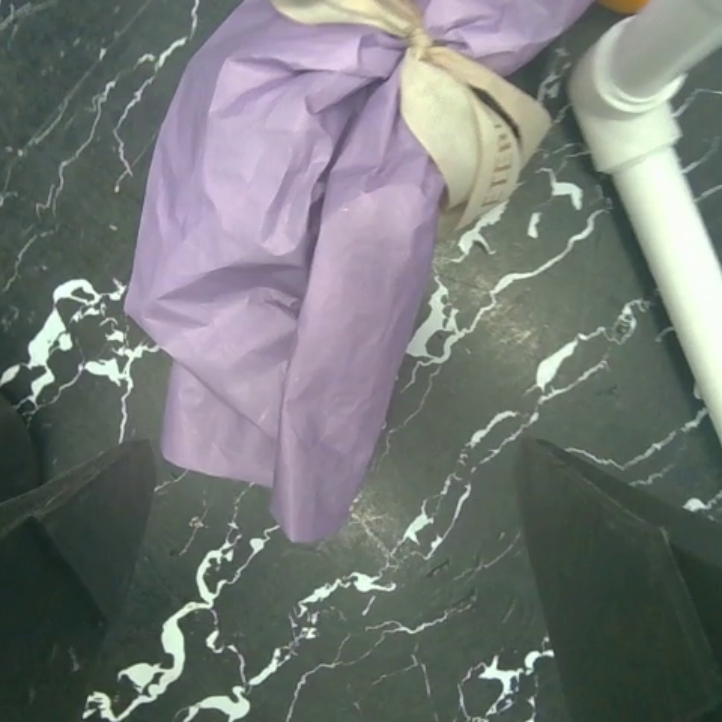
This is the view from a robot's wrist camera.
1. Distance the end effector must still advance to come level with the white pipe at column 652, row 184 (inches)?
5.6 in.
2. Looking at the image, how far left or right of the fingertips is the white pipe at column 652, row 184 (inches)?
Right: 5.3 in.
